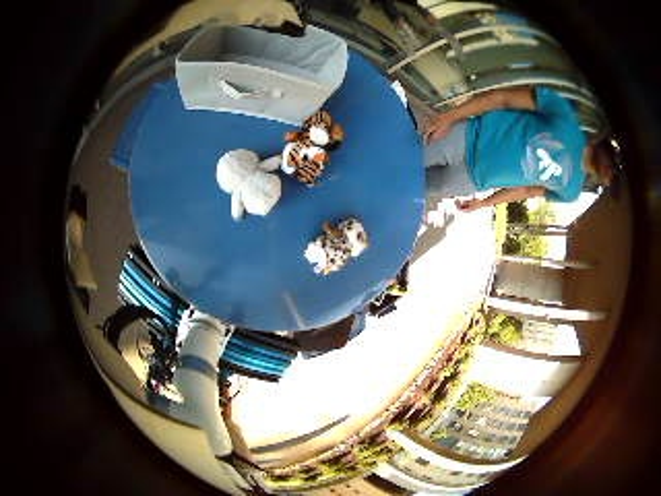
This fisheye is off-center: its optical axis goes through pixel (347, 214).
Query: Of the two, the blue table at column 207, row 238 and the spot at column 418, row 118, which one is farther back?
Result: the spot at column 418, row 118
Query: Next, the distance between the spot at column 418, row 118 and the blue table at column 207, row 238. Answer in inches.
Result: 116.8 inches
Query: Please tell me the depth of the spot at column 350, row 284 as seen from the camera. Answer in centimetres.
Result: 46.5 centimetres
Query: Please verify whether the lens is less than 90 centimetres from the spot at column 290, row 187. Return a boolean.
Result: true
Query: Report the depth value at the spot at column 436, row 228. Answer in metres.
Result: 2.504 metres
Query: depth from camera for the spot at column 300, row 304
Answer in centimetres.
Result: 38.1 centimetres
